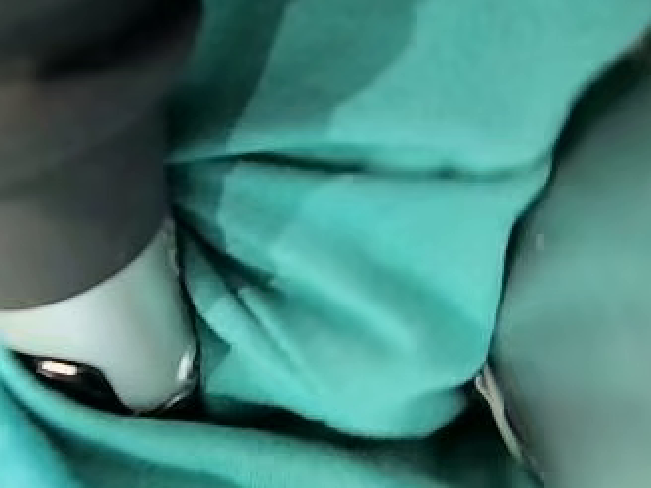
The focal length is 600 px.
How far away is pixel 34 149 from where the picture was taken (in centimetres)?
7.8

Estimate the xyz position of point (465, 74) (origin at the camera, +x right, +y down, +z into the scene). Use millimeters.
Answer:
(20, -24, 87)

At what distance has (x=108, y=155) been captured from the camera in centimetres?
8.8

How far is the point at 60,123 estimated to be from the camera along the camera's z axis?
0.08 metres

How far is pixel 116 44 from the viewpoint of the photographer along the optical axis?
0.08m

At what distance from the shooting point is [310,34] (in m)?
0.08

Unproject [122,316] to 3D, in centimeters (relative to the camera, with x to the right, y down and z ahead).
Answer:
(-3.3, 1.2, 9.4)

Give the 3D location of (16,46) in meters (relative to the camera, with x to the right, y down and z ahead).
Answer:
(-0.037, -0.024, 0.068)

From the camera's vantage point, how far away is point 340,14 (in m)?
0.08

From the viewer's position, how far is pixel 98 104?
78mm

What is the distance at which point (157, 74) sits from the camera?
0.08 meters

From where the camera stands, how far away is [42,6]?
0.07 metres
